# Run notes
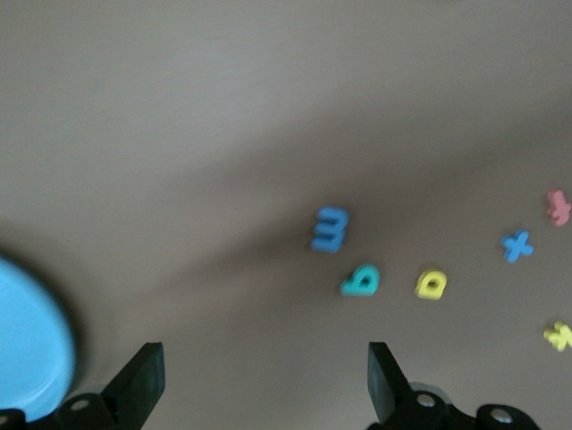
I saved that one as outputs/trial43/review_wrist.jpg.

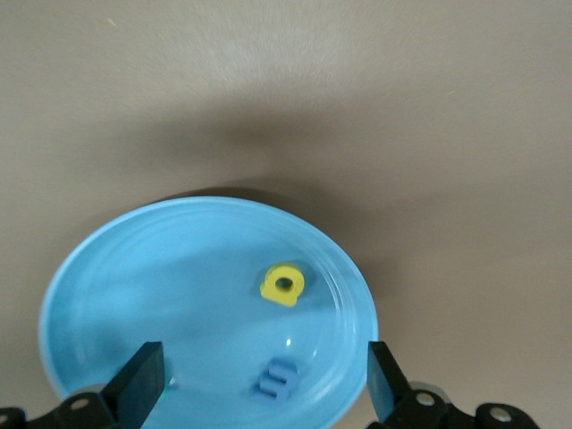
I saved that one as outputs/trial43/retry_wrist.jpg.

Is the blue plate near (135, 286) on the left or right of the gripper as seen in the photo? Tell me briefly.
Left for the blue plate near (135, 286).

